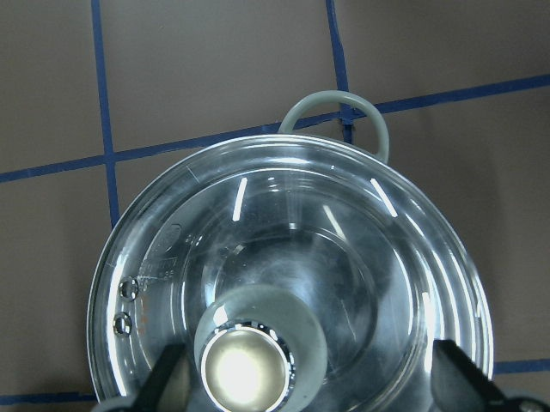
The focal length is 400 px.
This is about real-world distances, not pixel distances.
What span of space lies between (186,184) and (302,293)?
0.131 m

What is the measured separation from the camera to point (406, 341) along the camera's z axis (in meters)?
0.281

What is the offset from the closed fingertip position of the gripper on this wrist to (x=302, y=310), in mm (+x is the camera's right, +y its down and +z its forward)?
(1, -4, 49)

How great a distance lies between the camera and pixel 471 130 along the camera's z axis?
0.346 metres

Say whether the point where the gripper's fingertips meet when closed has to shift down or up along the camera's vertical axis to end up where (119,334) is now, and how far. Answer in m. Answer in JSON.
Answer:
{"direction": "down", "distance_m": 0.025}

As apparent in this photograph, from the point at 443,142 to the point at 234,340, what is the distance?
0.865 ft

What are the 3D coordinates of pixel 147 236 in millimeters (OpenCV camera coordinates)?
(-88, 22, 264)

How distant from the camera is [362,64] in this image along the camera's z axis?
1.200 ft

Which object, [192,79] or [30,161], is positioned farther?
[30,161]

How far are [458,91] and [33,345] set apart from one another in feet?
1.601

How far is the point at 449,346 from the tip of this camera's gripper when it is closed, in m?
0.054

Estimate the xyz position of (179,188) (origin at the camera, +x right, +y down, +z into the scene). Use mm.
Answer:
(-67, -10, 264)

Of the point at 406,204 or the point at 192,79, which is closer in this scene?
the point at 406,204

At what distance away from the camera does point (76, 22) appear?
42.2 centimetres

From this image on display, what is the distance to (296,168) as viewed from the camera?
272 mm

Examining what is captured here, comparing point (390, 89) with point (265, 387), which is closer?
point (265, 387)

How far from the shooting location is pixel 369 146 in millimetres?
361

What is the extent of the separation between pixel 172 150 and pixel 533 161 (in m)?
0.328

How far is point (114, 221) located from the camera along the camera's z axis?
0.403m

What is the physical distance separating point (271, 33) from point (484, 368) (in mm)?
328

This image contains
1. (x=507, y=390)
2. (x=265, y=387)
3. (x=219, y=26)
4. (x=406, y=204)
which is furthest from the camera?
(x=219, y=26)

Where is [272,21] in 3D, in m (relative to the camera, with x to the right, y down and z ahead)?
(-0.007, -0.176, 0.383)

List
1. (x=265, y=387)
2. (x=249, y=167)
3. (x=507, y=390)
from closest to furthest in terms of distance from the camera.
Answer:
(x=265, y=387) < (x=249, y=167) < (x=507, y=390)

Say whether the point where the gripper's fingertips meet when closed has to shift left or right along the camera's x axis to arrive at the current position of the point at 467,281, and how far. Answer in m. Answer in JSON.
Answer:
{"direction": "right", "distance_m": 0.098}

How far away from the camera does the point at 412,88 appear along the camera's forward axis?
35.7 cm

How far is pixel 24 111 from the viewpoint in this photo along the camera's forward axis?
16.88 inches

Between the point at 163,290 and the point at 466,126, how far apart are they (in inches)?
11.21
